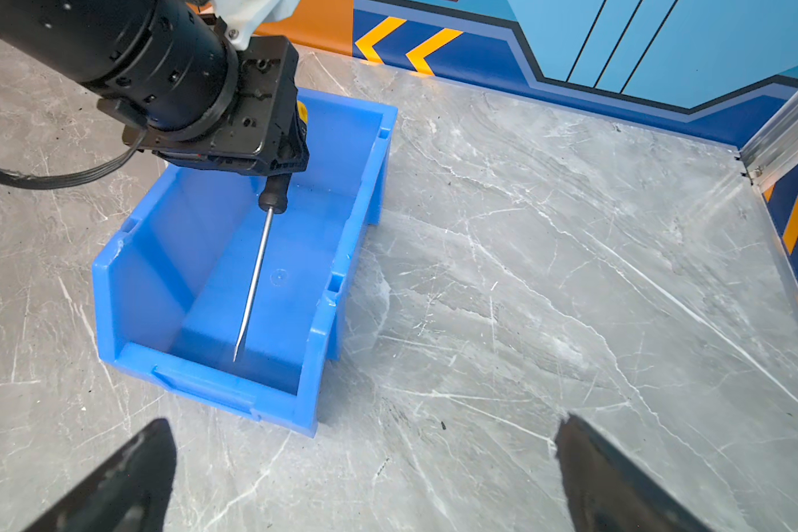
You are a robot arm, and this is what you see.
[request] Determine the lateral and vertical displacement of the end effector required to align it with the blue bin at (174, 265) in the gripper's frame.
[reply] Move the gripper 14.7 cm left and 8.0 cm down.
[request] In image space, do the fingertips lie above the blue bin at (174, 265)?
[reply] No.
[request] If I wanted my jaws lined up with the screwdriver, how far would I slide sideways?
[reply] Roughly 6.5 cm left for the screwdriver.
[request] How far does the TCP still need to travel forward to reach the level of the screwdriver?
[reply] 19.6 cm in the pointing direction.
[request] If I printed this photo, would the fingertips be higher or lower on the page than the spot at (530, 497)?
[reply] The fingertips are higher in the photo.
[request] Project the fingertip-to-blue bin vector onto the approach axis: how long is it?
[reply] Around 19.3 cm forward.
